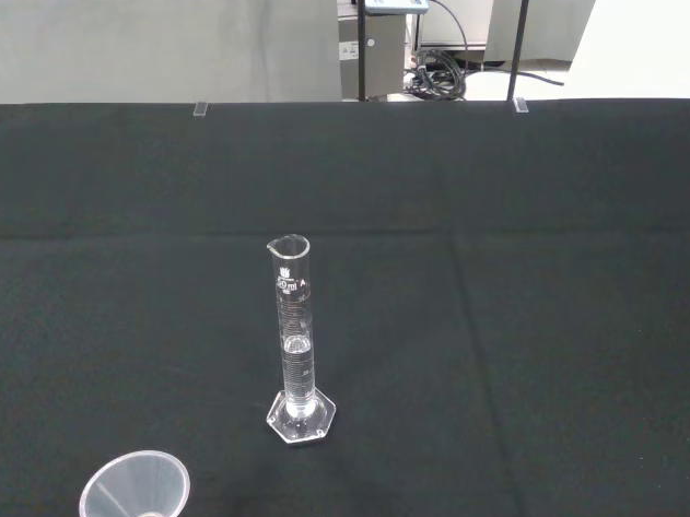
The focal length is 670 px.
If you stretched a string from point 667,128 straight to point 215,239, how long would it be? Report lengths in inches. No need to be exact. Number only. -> 27
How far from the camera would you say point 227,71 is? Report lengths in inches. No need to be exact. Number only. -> 81
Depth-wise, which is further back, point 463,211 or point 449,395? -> point 463,211
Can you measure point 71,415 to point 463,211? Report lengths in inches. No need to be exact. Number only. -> 20
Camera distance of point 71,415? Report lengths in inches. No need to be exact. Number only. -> 24
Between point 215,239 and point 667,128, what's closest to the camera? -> point 215,239
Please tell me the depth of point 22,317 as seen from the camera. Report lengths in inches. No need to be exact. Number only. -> 27
